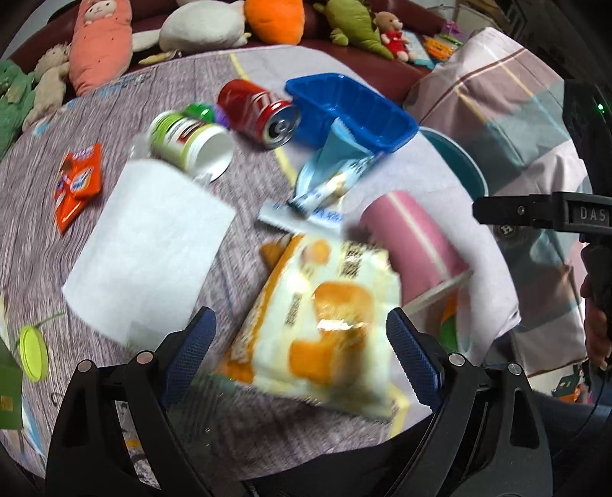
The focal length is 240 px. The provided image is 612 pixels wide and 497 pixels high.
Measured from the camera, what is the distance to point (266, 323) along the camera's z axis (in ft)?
0.414

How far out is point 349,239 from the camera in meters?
0.205

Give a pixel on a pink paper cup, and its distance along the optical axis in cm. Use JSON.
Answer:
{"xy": [413, 237], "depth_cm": 15.0}

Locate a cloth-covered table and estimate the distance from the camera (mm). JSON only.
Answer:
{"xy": [237, 72], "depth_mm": 332}

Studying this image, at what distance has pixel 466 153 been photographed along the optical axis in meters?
0.452

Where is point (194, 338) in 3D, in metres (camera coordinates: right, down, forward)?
(-0.044, 0.038, 0.086)

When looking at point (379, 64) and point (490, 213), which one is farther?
point (379, 64)

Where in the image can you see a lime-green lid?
[33,352]

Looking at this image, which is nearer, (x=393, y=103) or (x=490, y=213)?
(x=490, y=213)

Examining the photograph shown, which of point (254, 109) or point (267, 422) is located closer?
point (267, 422)

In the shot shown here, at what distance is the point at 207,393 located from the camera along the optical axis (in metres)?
0.124

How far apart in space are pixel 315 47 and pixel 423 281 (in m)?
0.967

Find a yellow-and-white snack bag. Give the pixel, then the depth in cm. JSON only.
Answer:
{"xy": [325, 317], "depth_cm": 13.7}

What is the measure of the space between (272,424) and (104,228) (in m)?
0.182

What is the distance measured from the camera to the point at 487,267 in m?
0.226

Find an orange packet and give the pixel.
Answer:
[77,184]

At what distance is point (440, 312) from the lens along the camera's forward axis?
0.610 feet

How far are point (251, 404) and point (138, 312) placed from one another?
0.097 m

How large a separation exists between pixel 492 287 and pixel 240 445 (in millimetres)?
305

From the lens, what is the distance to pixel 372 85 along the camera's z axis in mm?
591

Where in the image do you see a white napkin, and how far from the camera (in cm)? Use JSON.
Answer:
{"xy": [149, 245], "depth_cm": 14.1}

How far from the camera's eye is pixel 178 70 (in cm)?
32.7

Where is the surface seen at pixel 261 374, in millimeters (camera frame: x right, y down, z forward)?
(-21, 71, 117)
